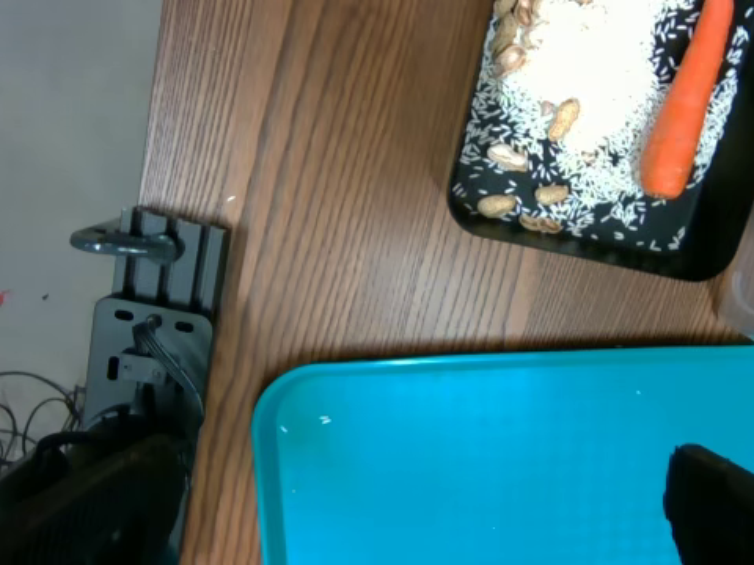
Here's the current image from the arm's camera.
Question: How should I move — left/right, up/down — so the gripper aims at the orange carrot in cm? Count left and down as positive.
Answer: [-14.9, -0.9]

Question: The orange carrot: still ahead of the fingertips after they advance 16 cm in the direction they face?
Answer: Yes

Question: Does the TCP fall short of the teal tray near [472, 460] after 27 cm along its heading?
Answer: No

